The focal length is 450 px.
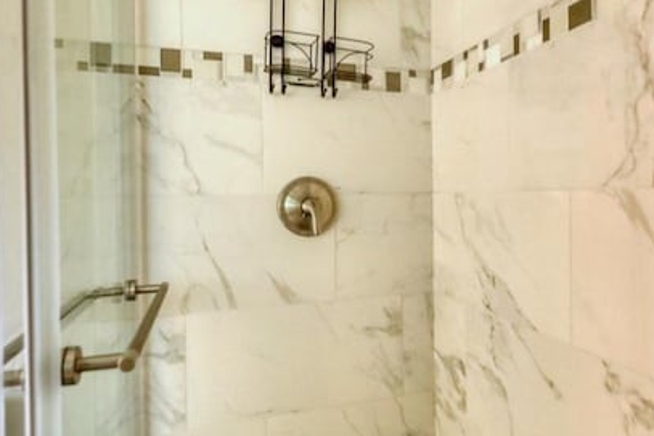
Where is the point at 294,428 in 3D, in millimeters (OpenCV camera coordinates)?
(-84, 616, 1376)

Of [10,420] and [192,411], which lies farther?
[192,411]

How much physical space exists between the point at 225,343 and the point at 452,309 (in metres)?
0.66

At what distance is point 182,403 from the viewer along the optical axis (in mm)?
1309

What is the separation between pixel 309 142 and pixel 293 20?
358mm

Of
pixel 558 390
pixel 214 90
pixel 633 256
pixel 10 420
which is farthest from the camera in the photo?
pixel 214 90

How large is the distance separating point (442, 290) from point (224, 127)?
2.67ft

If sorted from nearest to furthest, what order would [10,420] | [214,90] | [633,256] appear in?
1. [10,420]
2. [633,256]
3. [214,90]

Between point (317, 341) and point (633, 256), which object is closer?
point (633, 256)

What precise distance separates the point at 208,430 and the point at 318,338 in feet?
1.25

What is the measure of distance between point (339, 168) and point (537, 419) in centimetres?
83

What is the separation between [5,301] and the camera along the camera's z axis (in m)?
0.53

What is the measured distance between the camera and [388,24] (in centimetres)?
138

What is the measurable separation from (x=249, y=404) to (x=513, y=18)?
4.08ft

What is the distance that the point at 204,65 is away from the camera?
1275 millimetres

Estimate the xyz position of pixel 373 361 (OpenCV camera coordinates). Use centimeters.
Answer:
(15, 44, 141)

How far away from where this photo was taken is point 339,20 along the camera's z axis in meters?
1.34

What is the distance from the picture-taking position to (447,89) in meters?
1.32

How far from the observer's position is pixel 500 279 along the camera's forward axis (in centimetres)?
110

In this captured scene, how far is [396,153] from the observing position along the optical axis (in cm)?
140

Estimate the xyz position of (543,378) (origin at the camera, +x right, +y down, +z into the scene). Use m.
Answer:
(0.48, 0.35, 0.95)

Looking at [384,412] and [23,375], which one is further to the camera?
[384,412]

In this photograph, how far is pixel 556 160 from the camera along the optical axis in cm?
88
